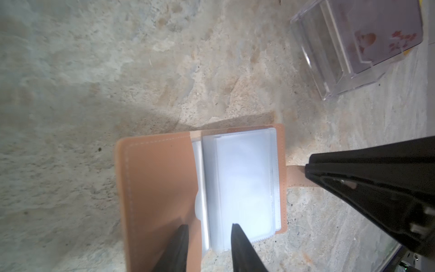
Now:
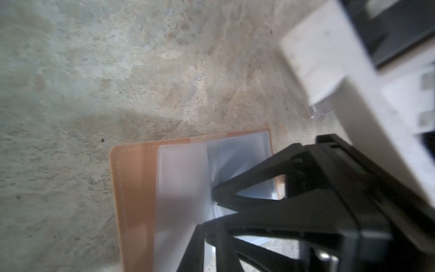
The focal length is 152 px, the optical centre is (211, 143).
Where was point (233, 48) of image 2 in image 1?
[234, 28]
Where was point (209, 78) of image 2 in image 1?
[208, 68]
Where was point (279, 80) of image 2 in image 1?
[288, 60]
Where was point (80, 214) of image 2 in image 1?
[87, 223]
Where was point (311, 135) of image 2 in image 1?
[322, 119]
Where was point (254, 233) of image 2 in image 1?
moved
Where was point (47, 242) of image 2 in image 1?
[60, 250]
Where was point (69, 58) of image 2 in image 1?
[52, 64]
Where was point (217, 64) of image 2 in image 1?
[216, 50]
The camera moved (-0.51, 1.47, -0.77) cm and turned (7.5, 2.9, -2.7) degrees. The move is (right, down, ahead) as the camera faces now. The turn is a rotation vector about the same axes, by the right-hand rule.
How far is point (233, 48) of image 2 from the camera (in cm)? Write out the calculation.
In image 1: (234, 28)
Lens distortion: small, but non-square pixels can throw off triangulation
Depth by eye ≈ 16.0 cm
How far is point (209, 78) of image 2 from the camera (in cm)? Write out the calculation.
In image 1: (208, 68)
Lens distortion: small, but non-square pixels can throw off triangulation
Depth by eye ≈ 14.4 cm
